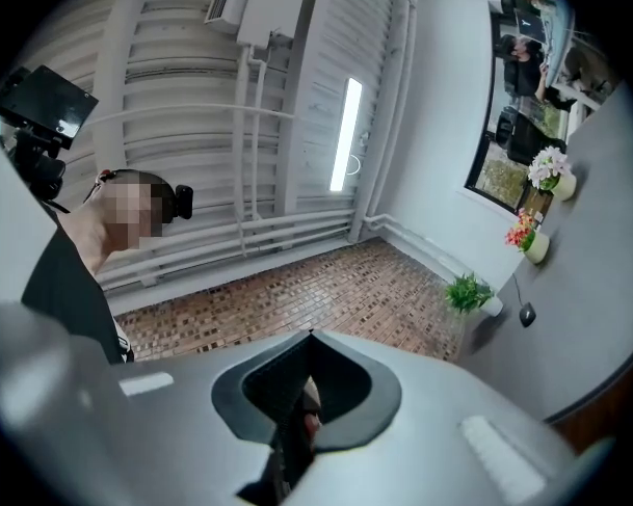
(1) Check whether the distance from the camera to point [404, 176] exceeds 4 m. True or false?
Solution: False
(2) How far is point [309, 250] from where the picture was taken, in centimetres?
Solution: 225.8 cm
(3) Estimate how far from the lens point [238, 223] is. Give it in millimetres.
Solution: 1419 mm
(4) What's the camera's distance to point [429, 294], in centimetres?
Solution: 186.8 cm
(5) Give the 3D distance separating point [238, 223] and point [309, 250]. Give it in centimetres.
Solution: 109.1 cm
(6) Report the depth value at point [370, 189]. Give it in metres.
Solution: 2.198 m
